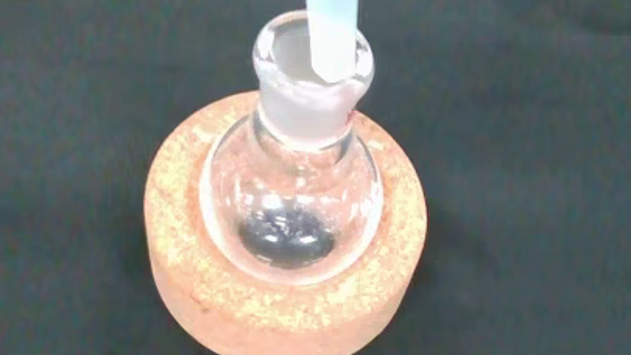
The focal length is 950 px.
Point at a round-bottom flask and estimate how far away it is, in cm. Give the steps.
Location: (290, 186)
Edges: (235, 126), (381, 184)
Size in pixels = sqrt((381 - 235)**2 + (184 - 126)**2) = 157 px
True size ~ 4.2 cm
Distance = focal length * true size / size in pixels = 950 * 4.2 / 157 = 25.4 cm
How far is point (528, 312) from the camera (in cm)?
29.7
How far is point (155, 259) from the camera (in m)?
0.257
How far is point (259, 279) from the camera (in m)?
0.252
